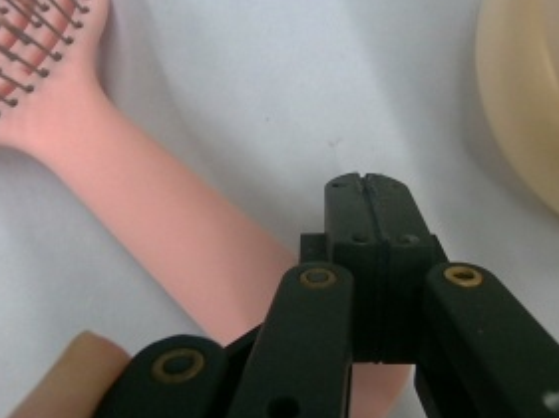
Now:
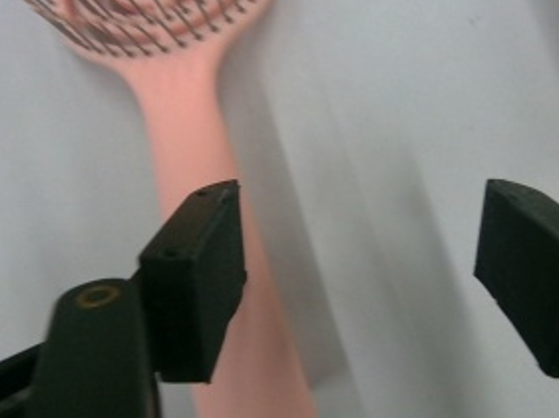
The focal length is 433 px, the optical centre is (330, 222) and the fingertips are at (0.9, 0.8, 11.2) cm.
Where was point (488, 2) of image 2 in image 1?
[349, 121]
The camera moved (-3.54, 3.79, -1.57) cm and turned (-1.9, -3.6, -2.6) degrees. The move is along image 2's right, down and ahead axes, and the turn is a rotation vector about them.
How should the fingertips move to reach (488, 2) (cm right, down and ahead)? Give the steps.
Match in image 1: (349, 121)
Lens distortion: small
Corrected for the turn = (349, 121) rotated by (1.9, 3.6, 2.6) degrees = (382, 107)
Shift in x = 382 - 488 = -106 px
Pixels from centre = 382 - 330 = 52 px
Depth = (focal length * move right - pixels from centre * move ahead) / shift = (433 * (-3.54) - 52 * (-1.57)) / (-106) = (-1532.82 - (-81.64)) / (-106) = -1451.18 / (-106) = 13.7 cm
Right of the camera = (x - centre x) * depth / focal length = (488 - 330) * 13.7 / 433 = 5.0 cm
Down from the camera = (y - centre y) * depth / focal length = (2 - 222) * 13.7 / 433 = -7.0 cm
From the fingertips = (right, down, depth) - fingertips = (5.0, -7.0, 13.7) - (0.9, 0.8, 11.2) = (4.1, -7.8, 2.5) cm
Would closing now pinch that exact spot? no
